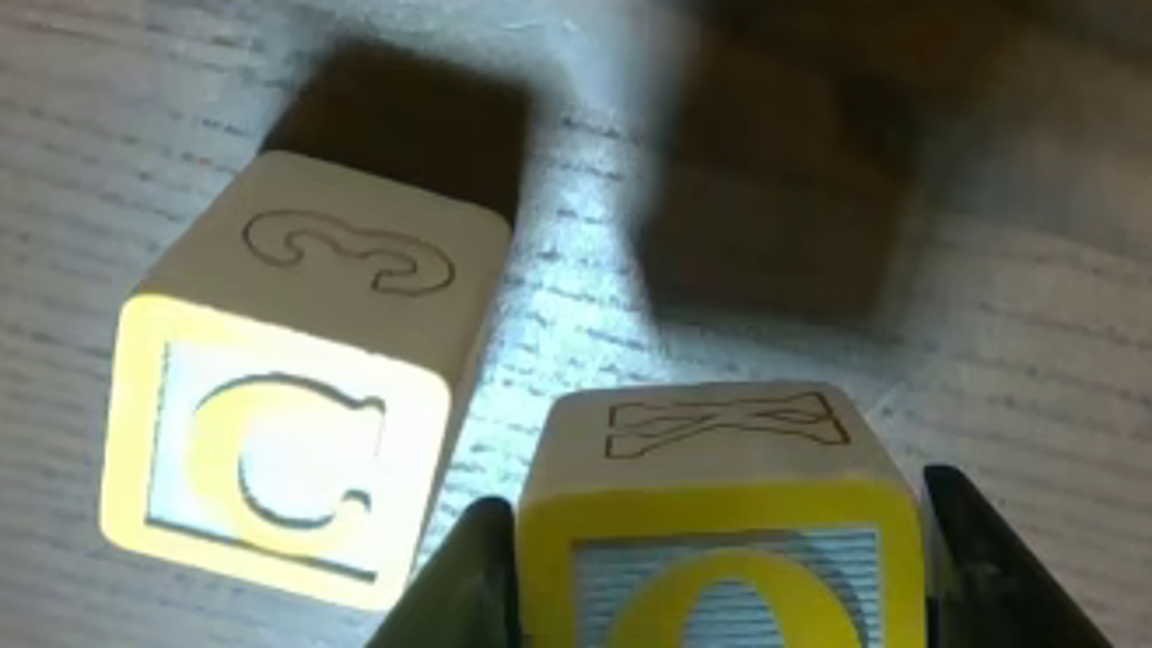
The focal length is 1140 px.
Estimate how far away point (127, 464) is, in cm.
10.3
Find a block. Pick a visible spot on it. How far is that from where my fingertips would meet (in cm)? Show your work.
Where the fingertips would meet: pixel (686, 583), depth ~ 9.5 cm
Block: pixel (299, 327), depth ~ 9.8 cm
Forward = object depth - fingertip depth = 9.8 - 9.5 = 0.3 cm
Right of the fingertips ~ -3.3 cm
Down from the fingertips ~ -2.1 cm
Distance = sqrt(forward**2 + right**2 + down**2) = sqrt(0.3**2 + (-3.3)**2 + (-2.1)**2) = 3.9 cm
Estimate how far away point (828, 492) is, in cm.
8.2
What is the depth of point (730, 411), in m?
0.099
